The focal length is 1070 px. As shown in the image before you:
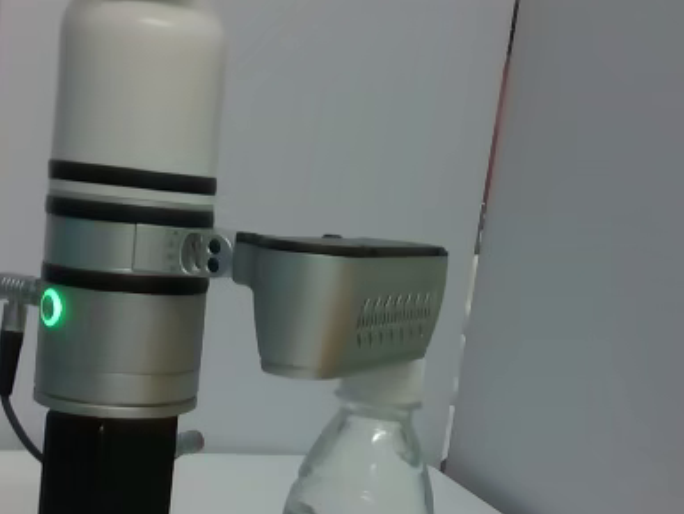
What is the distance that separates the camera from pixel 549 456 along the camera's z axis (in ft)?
2.602

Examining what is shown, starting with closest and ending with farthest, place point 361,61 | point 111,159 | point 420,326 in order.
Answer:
point 111,159, point 420,326, point 361,61

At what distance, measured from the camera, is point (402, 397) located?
1.294 feet

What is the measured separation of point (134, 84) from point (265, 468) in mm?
544

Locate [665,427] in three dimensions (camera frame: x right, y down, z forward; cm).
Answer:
(20.6, 10.9, 67.9)

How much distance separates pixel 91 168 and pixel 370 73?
548mm

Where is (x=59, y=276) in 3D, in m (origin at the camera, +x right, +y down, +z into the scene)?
(-0.091, 0.006, 0.349)

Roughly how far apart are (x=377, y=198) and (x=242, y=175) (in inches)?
4.59

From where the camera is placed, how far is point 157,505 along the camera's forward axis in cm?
35.7

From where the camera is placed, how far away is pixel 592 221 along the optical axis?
0.774m

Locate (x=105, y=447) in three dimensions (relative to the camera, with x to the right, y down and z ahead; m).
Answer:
(-0.075, 0.061, 0.344)

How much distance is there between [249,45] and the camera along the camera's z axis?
83.2cm

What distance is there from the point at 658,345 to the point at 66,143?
46.1 cm

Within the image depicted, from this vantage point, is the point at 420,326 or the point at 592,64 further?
the point at 592,64

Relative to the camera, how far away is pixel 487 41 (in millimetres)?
900

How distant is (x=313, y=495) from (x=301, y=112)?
501 mm

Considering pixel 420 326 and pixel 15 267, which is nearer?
pixel 420 326

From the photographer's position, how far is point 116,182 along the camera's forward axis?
34.3cm

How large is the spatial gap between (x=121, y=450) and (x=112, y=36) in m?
0.132

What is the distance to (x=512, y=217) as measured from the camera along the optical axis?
877 mm

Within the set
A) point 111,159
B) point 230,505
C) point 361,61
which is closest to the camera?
point 111,159

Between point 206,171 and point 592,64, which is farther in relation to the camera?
point 592,64

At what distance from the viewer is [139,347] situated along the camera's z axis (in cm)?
34.6
